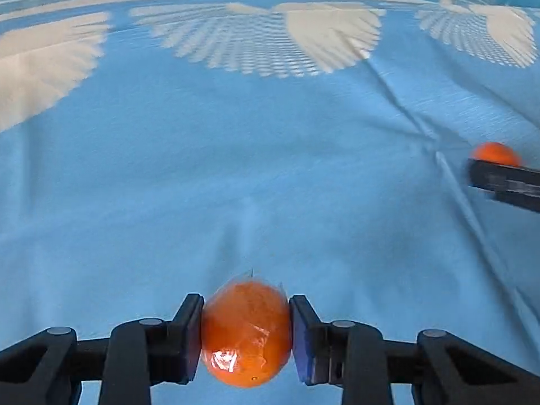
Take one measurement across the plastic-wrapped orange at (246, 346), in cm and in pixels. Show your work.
Actual size ≈ 3.6 cm
Edges: (246, 280), (246, 387)
Apparent size = 387 - 280 = 107 px
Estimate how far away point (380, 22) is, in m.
0.437
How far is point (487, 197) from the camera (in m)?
0.303
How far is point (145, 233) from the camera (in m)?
0.257
